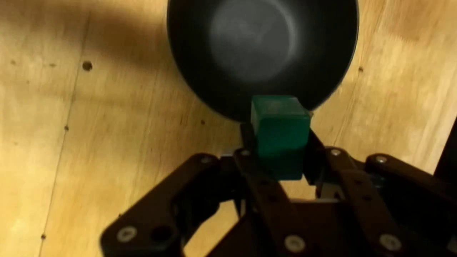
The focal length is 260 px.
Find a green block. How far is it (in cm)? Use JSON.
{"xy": [282, 135], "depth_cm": 13.8}
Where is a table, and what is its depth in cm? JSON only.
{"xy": [121, 171], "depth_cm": 29.2}
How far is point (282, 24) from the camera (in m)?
0.290
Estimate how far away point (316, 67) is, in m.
0.280
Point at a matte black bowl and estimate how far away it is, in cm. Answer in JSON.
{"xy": [192, 43], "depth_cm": 26.8}
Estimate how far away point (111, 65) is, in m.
0.276
